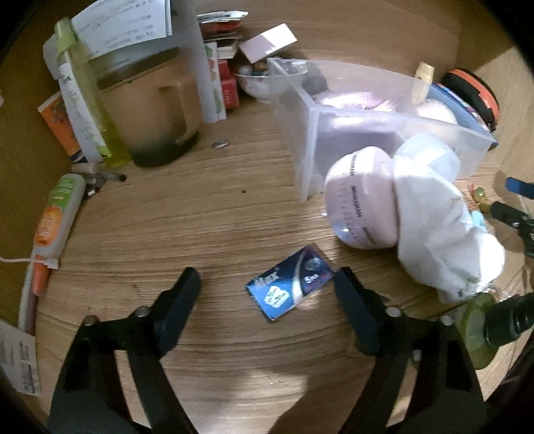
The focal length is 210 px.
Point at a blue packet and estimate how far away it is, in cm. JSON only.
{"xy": [289, 291], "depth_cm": 11.1}
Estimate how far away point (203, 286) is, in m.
0.122
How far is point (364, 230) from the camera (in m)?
0.097
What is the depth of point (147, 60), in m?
0.113
